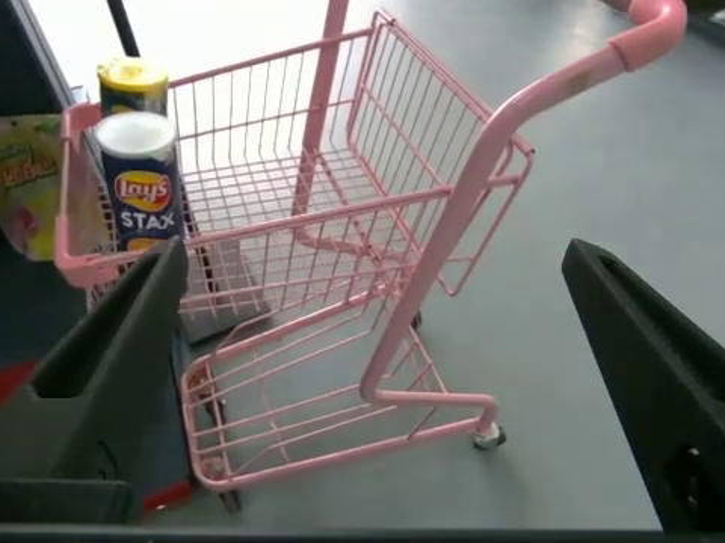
**Question:** What's the camera depth reading for the cart at [458, 196]?
**Answer:** 0.469 m

**Question:** Give the pixel coordinates of a yellow-lidded can.
**Answer:** [133, 83]

**Question:** Where in the image do you see a blue can, and how far from the camera (in meters)?
**Answer:** [141, 189], 0.429 m

